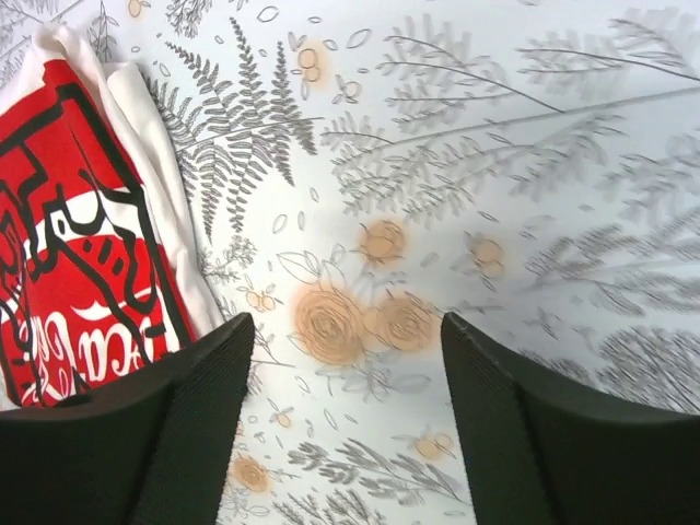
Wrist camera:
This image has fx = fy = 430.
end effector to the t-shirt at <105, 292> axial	73 millimetres
